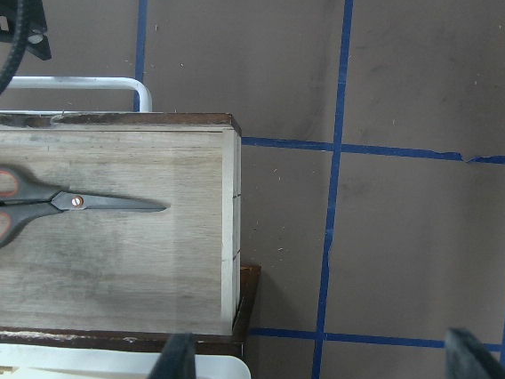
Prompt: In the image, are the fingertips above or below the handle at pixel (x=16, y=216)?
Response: Below.

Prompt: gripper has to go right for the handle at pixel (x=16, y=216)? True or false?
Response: False.

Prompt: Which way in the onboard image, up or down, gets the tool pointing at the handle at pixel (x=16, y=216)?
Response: Up.

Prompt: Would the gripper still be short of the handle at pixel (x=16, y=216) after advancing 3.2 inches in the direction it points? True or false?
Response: True.

